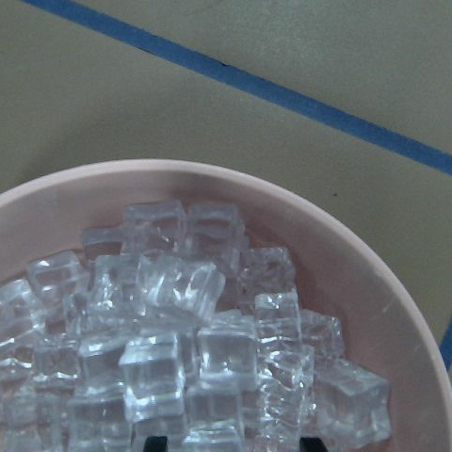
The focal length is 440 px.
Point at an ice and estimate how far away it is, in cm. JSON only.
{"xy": [150, 362], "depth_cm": 16.7}
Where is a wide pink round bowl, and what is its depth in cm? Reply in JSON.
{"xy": [35, 220], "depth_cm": 15.9}
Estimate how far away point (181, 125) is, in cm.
23.3
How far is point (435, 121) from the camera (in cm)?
23.6
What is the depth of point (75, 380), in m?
0.18
